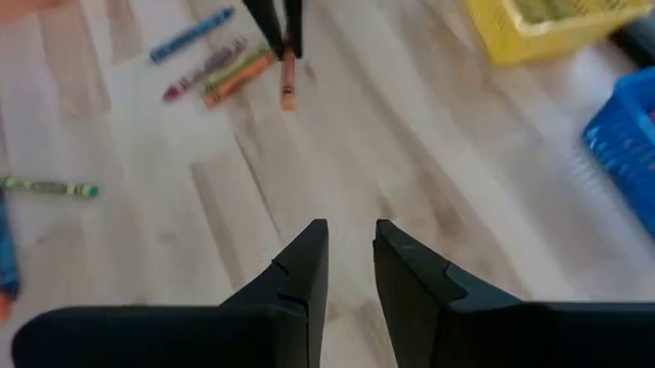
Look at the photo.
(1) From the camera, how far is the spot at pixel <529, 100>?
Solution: Around 294 millimeters.
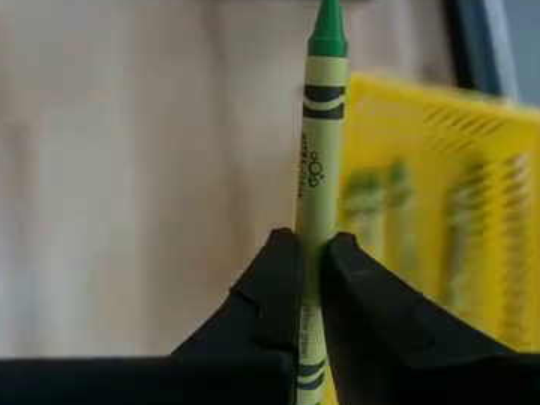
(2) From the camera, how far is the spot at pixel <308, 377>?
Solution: Around 102 millimeters.
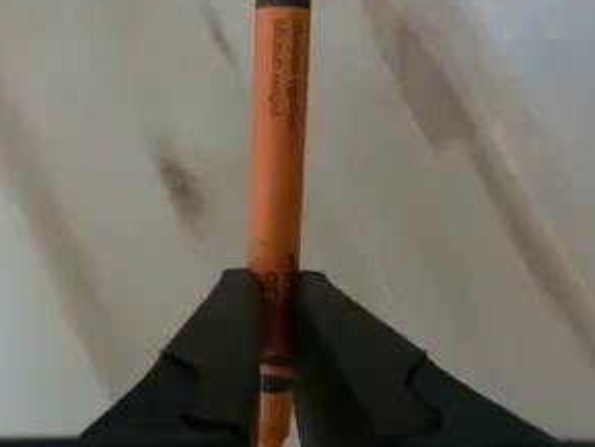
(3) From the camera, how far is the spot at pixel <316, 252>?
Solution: Around 169 millimeters.
